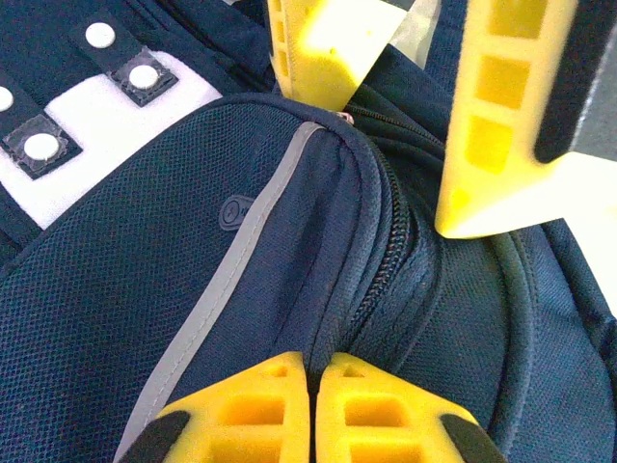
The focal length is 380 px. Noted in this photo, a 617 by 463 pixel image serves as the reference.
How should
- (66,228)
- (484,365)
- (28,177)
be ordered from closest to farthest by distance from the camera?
(484,365) < (66,228) < (28,177)

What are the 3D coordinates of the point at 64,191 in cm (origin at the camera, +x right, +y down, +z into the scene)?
(-11.5, -1.9, 17.7)

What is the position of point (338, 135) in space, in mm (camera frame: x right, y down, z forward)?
(9, -30, 118)

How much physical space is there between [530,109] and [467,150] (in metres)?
0.02

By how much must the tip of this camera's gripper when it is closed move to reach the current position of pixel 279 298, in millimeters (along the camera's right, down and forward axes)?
(-10, -9, 22)

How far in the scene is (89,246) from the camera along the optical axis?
0.475ft

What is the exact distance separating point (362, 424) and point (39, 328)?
4.87 inches

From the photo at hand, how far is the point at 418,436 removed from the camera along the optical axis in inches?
2.25

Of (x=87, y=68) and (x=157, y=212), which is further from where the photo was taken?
(x=87, y=68)

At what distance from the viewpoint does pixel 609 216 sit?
0.19 meters

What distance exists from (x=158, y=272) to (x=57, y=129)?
0.10 meters

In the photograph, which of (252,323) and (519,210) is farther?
(252,323)

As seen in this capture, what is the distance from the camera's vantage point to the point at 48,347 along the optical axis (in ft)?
0.44

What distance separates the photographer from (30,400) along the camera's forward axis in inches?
5.03

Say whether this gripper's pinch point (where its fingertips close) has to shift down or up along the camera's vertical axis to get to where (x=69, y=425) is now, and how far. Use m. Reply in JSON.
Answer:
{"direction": "down", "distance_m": 0.037}

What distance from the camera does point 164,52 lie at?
200 millimetres

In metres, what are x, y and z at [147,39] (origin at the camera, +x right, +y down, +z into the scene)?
(-0.086, -0.103, 0.202)

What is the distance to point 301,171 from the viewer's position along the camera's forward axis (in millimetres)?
124

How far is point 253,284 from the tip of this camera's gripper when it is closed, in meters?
0.04

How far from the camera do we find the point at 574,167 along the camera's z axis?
63 millimetres

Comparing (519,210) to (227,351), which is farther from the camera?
(227,351)

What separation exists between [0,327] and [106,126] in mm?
102

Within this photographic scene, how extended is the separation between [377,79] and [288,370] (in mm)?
150

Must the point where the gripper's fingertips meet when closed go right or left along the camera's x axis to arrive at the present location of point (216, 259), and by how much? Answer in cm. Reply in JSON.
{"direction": "left", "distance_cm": 3.6}

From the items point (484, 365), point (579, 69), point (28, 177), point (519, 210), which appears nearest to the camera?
point (579, 69)

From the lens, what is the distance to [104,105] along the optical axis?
191 mm

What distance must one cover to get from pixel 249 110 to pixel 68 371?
0.12 meters
